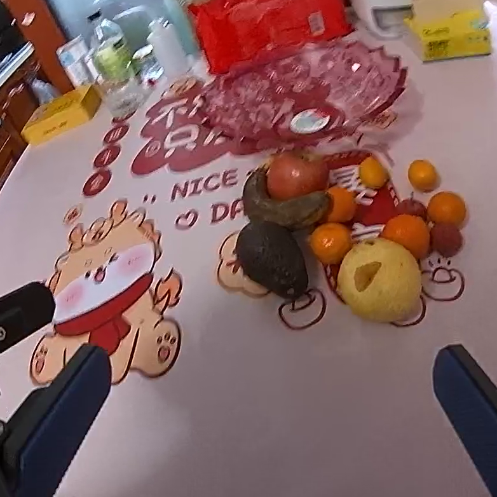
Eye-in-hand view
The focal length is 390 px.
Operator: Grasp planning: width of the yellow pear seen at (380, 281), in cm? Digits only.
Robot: 6.9
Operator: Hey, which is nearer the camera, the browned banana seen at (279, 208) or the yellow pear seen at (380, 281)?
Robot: yellow pear
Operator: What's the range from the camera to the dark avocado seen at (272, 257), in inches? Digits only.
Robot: 13.6
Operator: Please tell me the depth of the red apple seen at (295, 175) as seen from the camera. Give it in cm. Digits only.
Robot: 39.3
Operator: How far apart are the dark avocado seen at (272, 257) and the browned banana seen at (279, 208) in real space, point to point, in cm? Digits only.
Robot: 5.9
